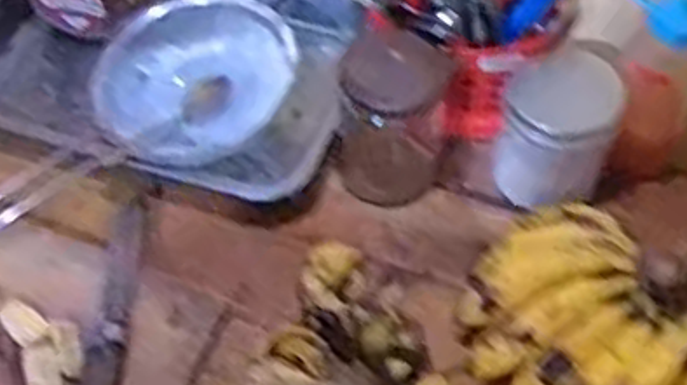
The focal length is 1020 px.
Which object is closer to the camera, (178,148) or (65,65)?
(178,148)

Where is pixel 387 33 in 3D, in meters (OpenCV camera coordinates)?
(0.034, -0.121, 0.775)

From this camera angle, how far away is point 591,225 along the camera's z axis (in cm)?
75.1

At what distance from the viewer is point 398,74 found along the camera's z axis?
0.776 m

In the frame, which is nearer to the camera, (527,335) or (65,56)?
(527,335)

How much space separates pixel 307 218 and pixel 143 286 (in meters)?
0.148

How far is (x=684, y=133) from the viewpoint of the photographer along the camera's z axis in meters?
0.843

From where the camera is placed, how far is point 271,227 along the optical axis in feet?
2.748

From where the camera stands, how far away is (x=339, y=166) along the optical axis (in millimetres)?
826

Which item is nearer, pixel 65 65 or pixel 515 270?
pixel 515 270

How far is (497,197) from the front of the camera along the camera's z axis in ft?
2.760

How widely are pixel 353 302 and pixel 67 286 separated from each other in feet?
0.716

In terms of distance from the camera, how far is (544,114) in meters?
0.809

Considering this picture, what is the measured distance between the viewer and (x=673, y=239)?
2.733ft

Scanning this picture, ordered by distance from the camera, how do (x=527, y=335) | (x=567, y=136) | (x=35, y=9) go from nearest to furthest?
(x=527, y=335), (x=567, y=136), (x=35, y=9)

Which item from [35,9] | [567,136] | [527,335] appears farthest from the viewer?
[35,9]

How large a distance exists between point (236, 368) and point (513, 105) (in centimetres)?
29.9

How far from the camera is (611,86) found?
0.785m

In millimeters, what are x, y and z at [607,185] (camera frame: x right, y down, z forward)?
(220, -6, 853)

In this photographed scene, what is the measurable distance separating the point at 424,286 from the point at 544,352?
142mm

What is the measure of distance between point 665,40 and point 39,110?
0.533m

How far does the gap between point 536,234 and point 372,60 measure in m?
0.180

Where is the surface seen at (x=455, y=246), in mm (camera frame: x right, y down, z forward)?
(92, 44, 842)
